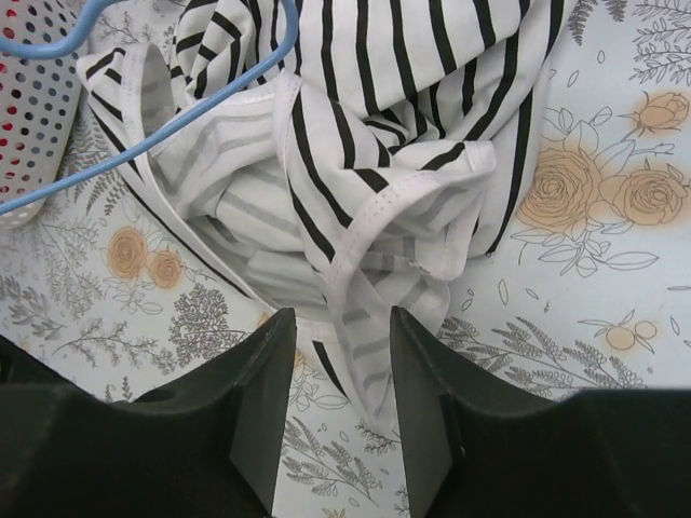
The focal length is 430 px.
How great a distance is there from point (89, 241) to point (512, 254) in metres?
0.311

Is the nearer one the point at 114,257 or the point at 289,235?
the point at 289,235

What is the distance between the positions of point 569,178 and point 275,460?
18.7 centimetres

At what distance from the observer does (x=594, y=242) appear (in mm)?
202

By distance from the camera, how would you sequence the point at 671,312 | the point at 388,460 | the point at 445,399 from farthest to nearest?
the point at 388,460
the point at 671,312
the point at 445,399

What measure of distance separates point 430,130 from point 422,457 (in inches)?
6.62

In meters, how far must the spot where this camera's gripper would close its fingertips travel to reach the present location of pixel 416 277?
0.053

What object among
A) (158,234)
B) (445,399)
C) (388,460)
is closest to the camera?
(445,399)

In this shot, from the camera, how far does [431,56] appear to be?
183 mm

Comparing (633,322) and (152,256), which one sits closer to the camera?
(633,322)

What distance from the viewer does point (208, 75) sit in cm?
23.4

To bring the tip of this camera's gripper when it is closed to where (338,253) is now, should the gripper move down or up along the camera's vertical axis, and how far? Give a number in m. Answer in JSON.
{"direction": "up", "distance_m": 0.023}

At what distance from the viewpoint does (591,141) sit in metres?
0.205

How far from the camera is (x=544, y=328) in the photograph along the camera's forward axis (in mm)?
209

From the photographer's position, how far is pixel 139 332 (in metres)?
0.308

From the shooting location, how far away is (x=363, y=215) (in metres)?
0.149

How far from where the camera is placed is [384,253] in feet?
0.619

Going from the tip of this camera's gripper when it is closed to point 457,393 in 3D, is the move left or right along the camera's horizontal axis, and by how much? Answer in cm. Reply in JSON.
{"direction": "right", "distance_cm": 2.1}

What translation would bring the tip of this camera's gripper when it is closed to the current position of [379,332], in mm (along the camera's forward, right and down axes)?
(49, 17, 13)

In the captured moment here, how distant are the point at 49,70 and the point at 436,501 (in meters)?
0.373

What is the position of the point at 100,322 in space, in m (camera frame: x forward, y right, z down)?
(0.323, -0.188, 0.045)

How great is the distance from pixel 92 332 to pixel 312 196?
257 millimetres

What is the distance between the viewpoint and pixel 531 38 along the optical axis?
0.610 feet

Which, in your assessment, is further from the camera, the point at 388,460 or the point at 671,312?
the point at 388,460

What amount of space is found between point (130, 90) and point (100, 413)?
252mm

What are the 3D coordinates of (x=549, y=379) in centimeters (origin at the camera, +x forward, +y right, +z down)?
(20.7, 10.0, 5.7)

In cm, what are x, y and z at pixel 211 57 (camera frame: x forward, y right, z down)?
(23.9, -7.6, -11.7)
